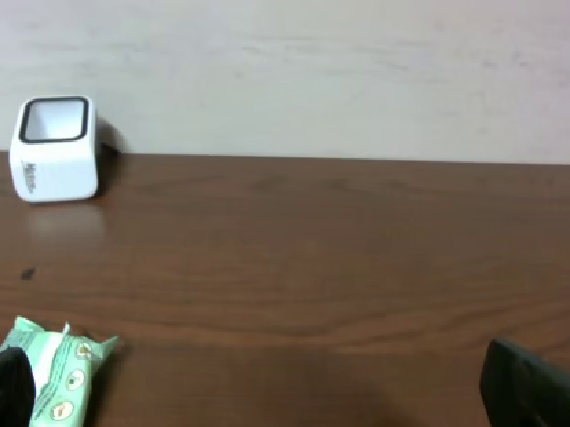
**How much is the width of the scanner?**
I'd put it at 3.4in.

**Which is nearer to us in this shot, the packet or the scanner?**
The nearer one is the packet.

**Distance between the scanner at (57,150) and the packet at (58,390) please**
About 11.0in.

